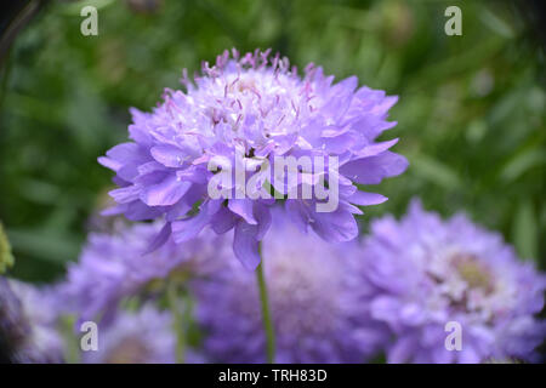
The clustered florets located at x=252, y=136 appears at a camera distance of 6.8 in.
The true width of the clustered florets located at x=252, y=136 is 2.1 in.
